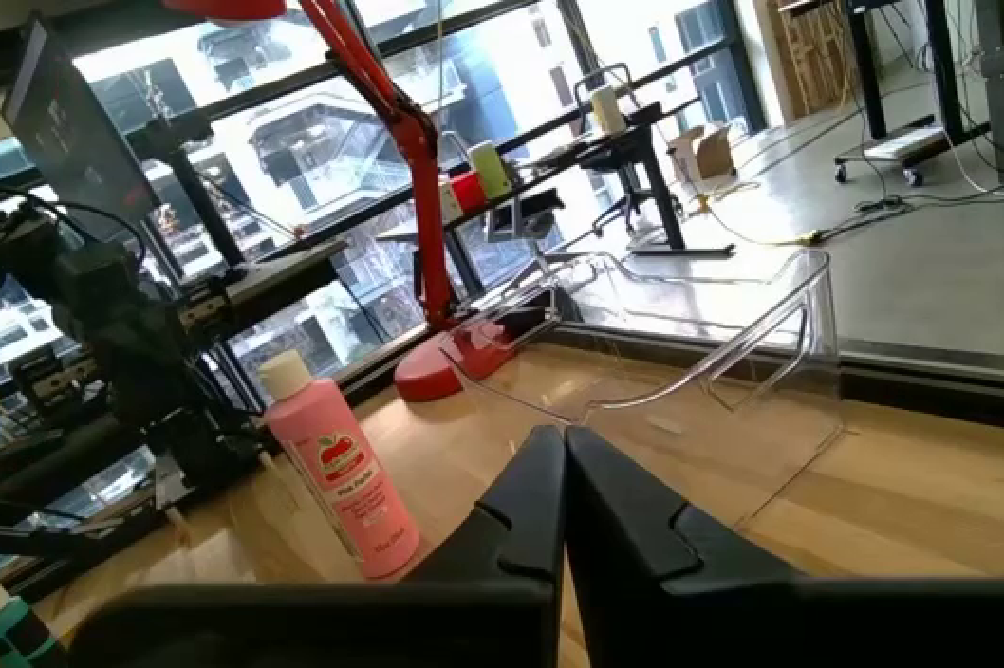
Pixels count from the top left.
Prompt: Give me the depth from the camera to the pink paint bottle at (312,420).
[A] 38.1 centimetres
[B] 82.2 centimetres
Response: A

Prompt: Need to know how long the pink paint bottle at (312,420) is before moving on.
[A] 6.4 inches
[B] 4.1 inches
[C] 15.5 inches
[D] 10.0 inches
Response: A

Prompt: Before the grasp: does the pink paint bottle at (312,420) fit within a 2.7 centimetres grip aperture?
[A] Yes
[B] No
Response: B

